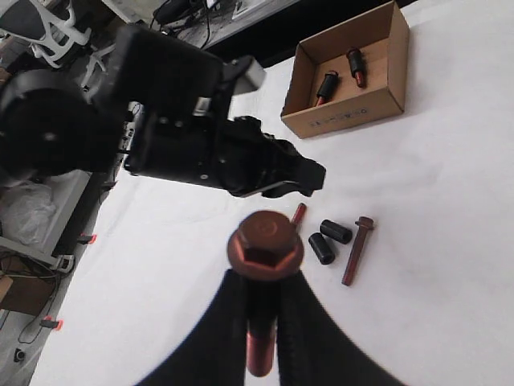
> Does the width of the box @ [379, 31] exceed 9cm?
yes
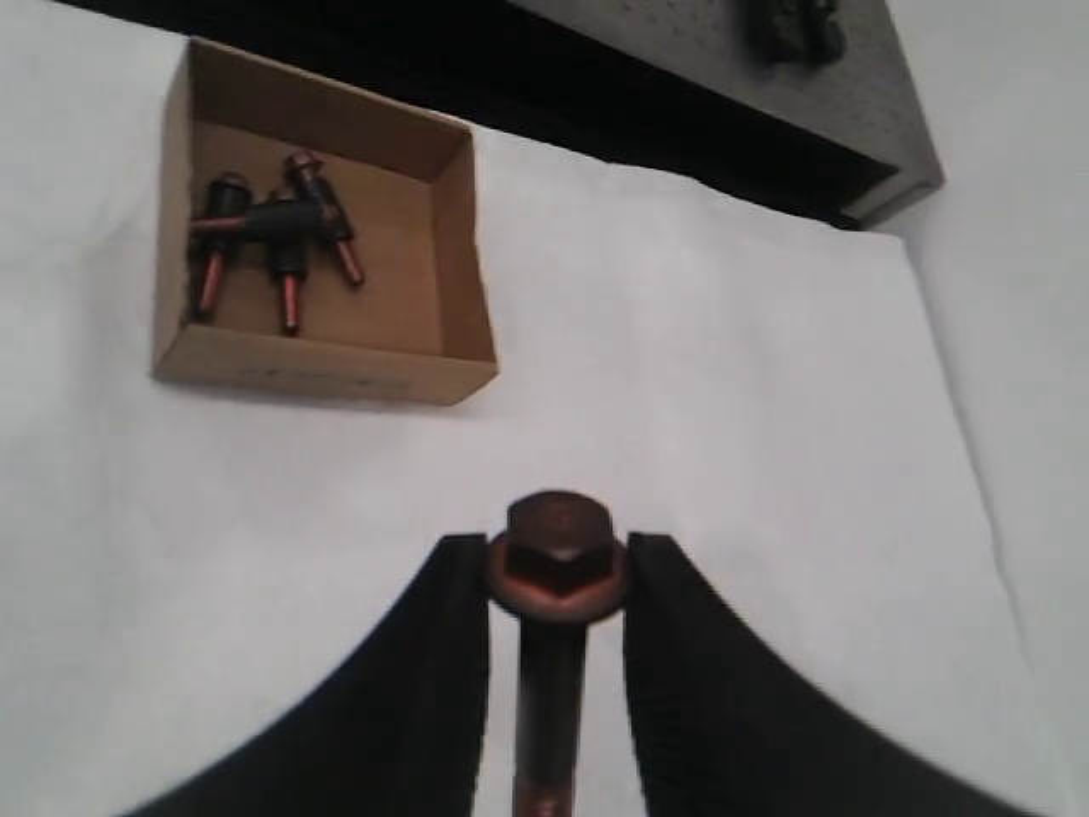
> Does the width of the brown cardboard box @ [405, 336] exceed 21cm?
no
